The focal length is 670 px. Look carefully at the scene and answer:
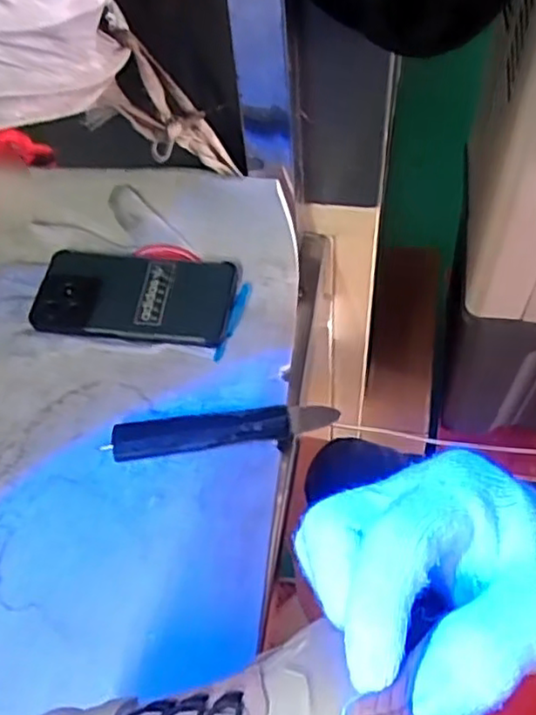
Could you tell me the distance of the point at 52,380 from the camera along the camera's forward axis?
1.831 ft

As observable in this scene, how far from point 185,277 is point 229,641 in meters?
0.283

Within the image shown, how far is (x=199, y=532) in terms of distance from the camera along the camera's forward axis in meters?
0.488

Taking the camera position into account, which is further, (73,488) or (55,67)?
(73,488)

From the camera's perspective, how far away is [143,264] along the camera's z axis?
590 millimetres

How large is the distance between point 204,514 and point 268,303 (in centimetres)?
19.3

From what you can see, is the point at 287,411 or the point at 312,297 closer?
the point at 287,411

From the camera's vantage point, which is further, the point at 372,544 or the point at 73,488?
the point at 73,488

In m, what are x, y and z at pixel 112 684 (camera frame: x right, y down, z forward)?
(-0.096, 0.203, 0.448)

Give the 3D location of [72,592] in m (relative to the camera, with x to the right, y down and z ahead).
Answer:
(-0.130, 0.156, 0.476)

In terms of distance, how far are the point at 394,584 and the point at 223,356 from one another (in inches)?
13.52

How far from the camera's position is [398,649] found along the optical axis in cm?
23.0

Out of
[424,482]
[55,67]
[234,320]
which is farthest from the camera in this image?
[234,320]

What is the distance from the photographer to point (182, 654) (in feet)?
1.494

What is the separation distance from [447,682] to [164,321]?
15.25 inches

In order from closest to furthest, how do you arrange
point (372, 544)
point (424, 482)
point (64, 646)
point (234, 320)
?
1. point (372, 544)
2. point (424, 482)
3. point (64, 646)
4. point (234, 320)

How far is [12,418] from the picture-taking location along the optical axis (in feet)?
1.790

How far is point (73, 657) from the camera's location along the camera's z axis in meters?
0.455

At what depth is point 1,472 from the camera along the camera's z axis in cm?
52.3

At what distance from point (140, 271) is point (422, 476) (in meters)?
0.381

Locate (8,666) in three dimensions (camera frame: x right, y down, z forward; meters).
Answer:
(-0.162, 0.192, 0.453)

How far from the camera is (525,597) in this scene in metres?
0.241

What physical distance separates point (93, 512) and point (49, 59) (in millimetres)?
309
